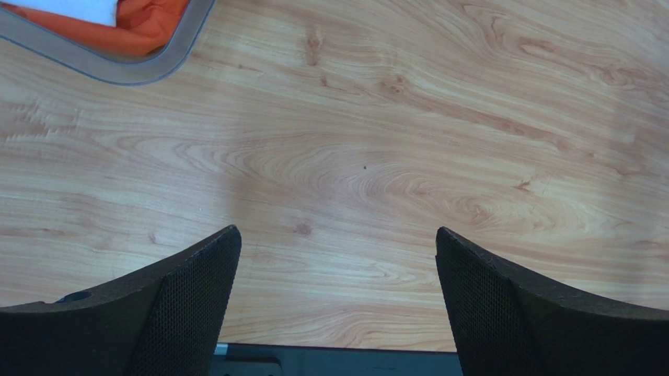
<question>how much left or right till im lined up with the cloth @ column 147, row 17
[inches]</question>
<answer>left 5.7 in</answer>
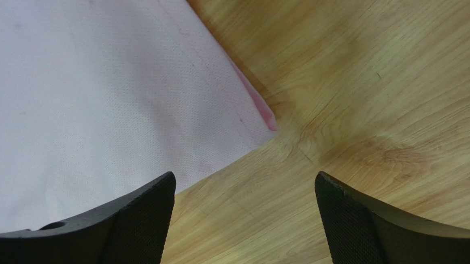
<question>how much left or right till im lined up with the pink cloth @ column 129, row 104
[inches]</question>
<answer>left 2.9 in</answer>
